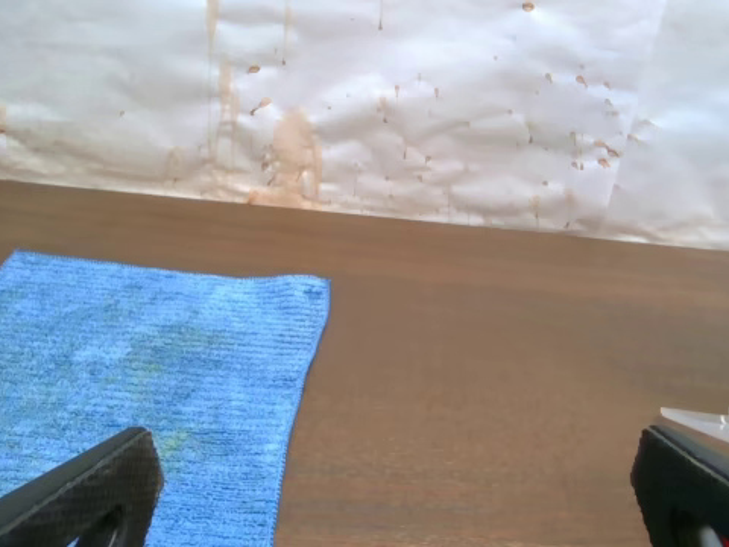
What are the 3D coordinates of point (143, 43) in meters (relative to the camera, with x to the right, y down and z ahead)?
(-0.243, -0.254, 0.550)

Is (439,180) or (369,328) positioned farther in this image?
(439,180)

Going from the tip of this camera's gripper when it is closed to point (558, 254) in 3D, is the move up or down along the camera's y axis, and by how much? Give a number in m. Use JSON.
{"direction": "up", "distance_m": 0.058}

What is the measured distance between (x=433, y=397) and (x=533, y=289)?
7.94 inches

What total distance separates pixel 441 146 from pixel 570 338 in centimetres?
27.5

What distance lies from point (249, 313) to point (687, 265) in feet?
1.649

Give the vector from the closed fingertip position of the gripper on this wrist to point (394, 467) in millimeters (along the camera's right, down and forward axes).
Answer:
(14, 81, 200)

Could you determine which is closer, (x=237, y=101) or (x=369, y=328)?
(x=369, y=328)

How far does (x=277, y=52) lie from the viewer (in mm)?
546

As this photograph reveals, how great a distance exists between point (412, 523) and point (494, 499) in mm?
52

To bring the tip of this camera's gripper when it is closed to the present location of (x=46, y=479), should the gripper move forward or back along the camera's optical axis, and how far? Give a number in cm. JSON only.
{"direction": "back", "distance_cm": 1.8}

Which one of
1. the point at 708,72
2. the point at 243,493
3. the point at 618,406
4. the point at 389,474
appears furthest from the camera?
the point at 708,72

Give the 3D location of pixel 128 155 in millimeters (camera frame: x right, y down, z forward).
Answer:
(-286, -143, 609)

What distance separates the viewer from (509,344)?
1.348 feet

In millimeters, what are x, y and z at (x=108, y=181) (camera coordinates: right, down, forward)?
(-319, -115, 626)

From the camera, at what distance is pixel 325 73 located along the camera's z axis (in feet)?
1.817

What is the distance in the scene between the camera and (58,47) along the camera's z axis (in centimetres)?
55.8

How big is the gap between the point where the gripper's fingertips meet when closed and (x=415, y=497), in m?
0.207

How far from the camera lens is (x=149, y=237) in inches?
20.80

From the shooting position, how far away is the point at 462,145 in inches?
22.76

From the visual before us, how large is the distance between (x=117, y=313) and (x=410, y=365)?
9.39 inches

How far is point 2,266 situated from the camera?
0.446m

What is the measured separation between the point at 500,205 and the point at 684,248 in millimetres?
244

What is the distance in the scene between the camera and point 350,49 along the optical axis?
54.2cm

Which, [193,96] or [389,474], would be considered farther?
[193,96]

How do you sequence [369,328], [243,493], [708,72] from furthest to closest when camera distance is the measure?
1. [708,72]
2. [369,328]
3. [243,493]

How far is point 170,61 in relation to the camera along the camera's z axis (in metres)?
0.556
